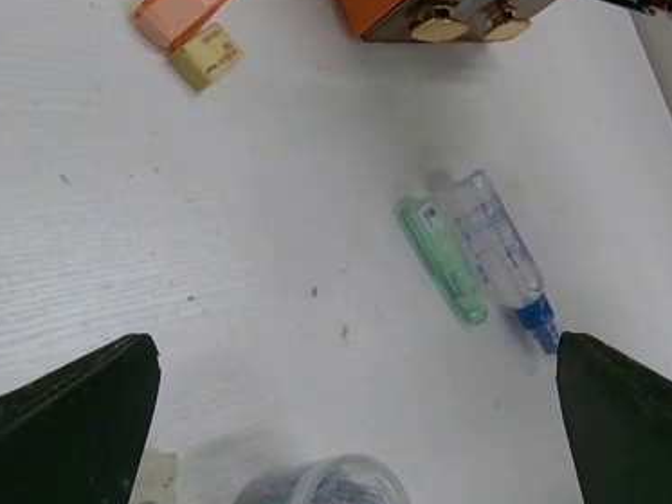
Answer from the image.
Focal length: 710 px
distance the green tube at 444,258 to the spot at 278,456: 0.165 m.
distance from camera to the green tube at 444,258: 0.425 m.
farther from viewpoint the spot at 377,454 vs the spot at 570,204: The spot at 570,204.
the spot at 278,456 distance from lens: 0.322 m.
